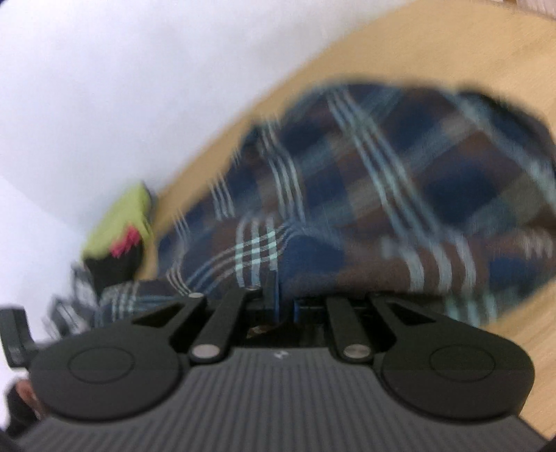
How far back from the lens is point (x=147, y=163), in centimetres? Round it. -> 78 centimetres.
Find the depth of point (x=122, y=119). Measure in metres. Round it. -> 0.64 metres.
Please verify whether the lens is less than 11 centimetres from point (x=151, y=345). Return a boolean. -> True
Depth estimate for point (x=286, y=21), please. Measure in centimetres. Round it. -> 52 centimetres.
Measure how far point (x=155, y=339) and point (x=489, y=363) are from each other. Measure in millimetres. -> 91 millimetres.
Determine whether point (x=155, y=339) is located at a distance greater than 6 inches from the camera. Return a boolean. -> False
